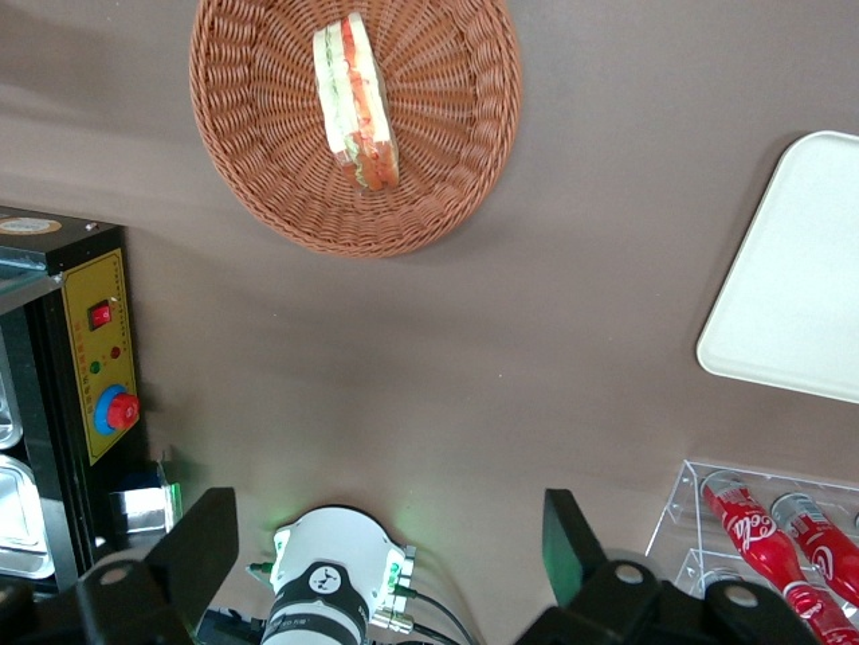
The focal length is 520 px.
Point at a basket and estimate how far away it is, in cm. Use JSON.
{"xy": [257, 148], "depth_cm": 52.2}
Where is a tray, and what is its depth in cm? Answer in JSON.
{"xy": [805, 282], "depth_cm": 55.3}
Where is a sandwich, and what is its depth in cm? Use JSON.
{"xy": [357, 101], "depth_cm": 42.2}
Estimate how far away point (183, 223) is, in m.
0.58
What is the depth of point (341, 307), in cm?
60.7
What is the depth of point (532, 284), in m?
0.58
